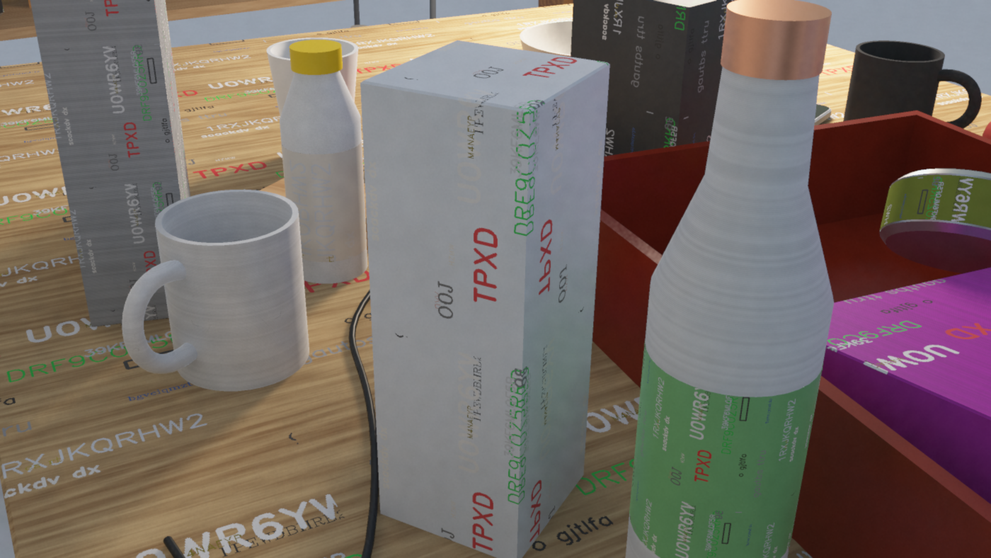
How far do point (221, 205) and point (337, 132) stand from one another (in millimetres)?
85

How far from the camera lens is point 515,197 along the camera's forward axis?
354mm

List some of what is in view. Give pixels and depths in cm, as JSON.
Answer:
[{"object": "box", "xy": [483, 285], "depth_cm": 37.6}]

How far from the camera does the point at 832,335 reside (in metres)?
0.455

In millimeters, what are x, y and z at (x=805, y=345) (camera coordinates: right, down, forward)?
(98, 21, 328)

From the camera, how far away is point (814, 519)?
0.427 m

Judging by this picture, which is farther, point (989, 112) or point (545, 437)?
point (989, 112)

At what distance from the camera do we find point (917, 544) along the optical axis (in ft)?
1.227

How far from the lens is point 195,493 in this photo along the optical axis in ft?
1.524

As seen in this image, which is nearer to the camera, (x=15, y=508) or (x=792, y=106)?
(x=792, y=106)

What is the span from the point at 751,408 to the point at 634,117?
41.8 centimetres

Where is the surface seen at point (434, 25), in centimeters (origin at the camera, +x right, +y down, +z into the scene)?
(-7.3, -30.4, 125.0)

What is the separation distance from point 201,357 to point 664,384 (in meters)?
0.278

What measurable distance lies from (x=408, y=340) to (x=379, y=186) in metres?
0.063

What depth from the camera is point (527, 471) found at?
1.352ft

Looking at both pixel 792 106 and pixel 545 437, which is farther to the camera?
pixel 545 437

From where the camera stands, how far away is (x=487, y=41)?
118.7 centimetres

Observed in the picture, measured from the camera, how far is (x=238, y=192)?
1.842 feet
